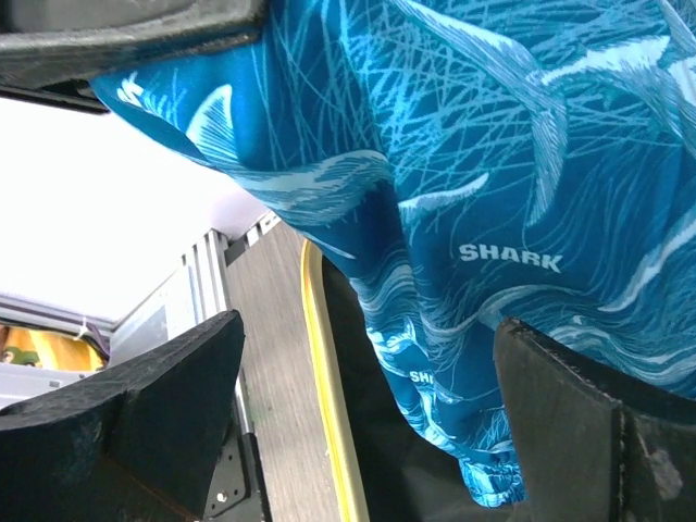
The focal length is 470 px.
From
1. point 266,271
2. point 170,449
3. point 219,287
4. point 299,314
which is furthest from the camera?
point 219,287

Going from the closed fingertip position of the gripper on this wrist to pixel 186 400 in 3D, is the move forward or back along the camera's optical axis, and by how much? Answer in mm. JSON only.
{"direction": "back", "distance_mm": 42}

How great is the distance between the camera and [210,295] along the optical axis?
2.326 ft

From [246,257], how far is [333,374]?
1.191ft

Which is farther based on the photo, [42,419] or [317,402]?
[317,402]

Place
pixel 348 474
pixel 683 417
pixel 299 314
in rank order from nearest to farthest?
pixel 683 417 → pixel 348 474 → pixel 299 314

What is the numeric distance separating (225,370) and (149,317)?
2.397 ft

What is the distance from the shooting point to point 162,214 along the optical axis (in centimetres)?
72.5

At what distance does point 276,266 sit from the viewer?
2.096 ft

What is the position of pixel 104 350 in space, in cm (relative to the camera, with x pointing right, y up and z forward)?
(-42.5, -15.8, 84.6)

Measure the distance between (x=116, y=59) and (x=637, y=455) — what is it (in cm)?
11.9

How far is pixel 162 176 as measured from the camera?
675 millimetres

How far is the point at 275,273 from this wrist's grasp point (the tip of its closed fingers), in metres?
0.50

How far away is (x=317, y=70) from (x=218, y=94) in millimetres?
23

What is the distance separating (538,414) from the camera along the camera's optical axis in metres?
0.11

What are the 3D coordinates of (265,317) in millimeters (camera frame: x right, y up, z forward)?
(-106, -73, 620)

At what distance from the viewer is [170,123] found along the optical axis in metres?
0.11

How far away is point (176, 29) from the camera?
0.295ft

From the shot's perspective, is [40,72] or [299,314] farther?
[299,314]

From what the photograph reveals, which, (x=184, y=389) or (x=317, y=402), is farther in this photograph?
(x=317, y=402)

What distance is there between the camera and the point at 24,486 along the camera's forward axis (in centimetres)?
6.0

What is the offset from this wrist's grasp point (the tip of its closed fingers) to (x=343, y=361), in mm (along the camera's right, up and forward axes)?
(-10, -63, 238)

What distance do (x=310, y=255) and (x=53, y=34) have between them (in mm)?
343

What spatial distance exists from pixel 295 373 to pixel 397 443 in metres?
0.21

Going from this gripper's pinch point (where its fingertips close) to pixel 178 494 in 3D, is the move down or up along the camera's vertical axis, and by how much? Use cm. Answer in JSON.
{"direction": "down", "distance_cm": 3.1}

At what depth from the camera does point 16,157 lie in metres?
0.59

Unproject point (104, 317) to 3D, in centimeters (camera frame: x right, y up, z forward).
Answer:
(-43.4, -10.1, 86.4)
